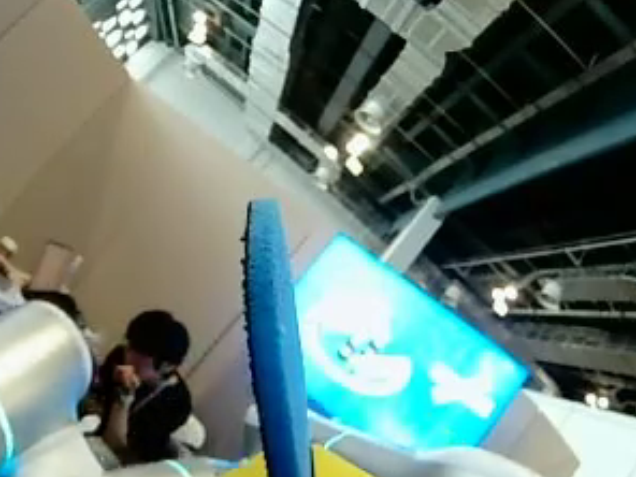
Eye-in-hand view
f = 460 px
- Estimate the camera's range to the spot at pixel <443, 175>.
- 8.6 meters.
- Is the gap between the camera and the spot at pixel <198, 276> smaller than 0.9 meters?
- No.
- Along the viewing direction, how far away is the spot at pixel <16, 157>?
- 2.1 meters.
